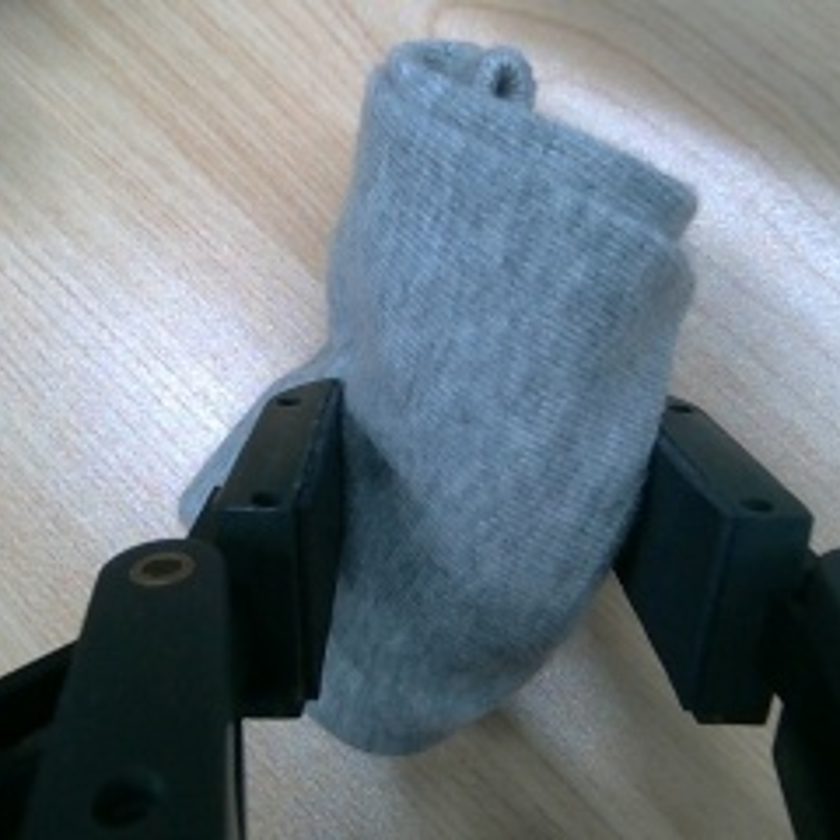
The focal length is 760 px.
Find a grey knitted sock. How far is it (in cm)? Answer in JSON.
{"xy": [512, 281], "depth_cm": 7.5}
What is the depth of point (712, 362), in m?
0.11
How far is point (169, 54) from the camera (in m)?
0.14
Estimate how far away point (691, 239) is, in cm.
11.6
